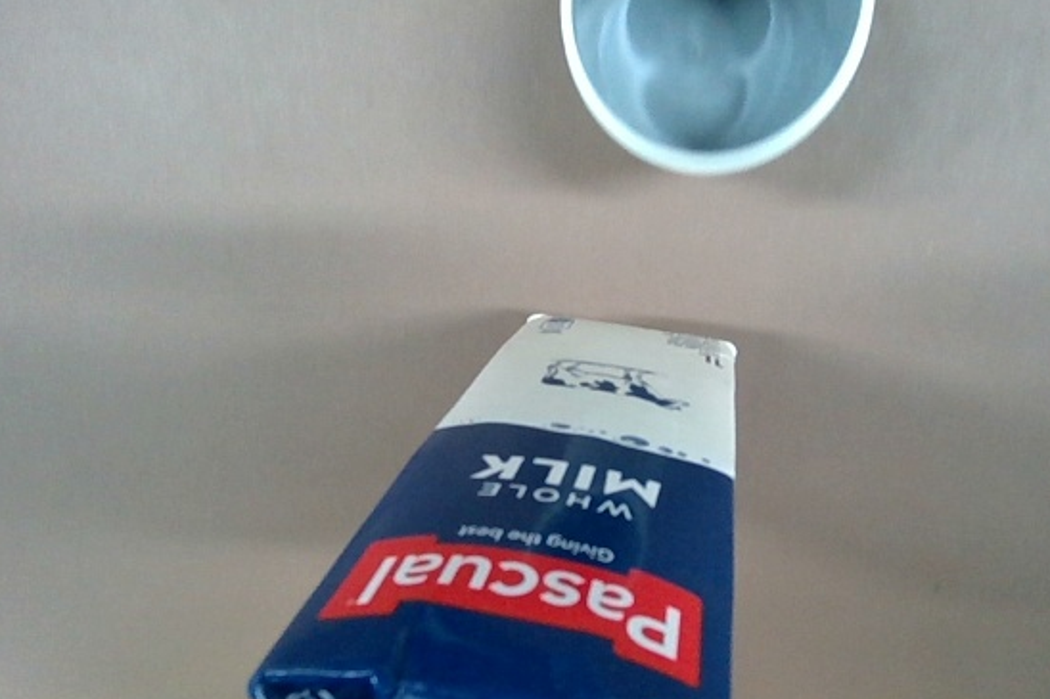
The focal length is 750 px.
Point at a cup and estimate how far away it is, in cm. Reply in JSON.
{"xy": [706, 66], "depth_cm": 27.9}
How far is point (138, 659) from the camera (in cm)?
40.8
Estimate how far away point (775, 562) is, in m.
0.350
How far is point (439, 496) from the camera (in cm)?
12.5
